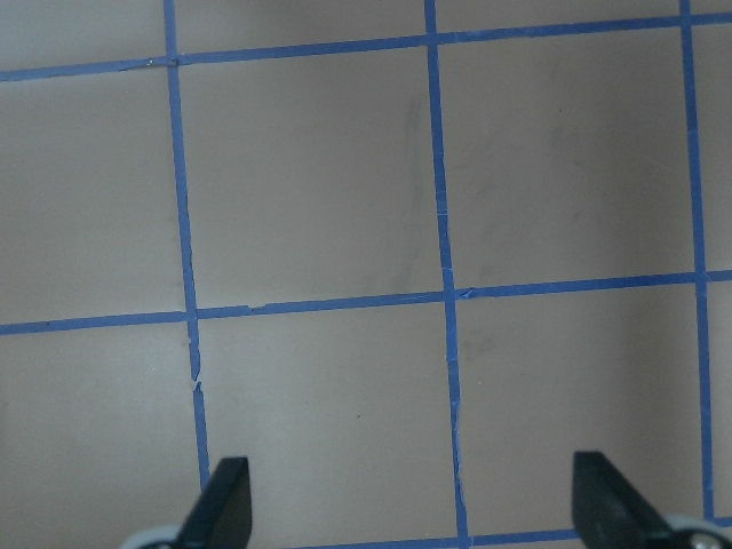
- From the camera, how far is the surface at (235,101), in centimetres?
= 49.1
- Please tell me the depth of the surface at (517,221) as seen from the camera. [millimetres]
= 492
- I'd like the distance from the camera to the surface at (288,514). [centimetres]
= 50.4
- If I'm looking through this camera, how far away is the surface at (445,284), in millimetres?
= 495
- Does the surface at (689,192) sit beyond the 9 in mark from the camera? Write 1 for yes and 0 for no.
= 1
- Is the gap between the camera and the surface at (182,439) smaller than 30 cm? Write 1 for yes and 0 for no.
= 0
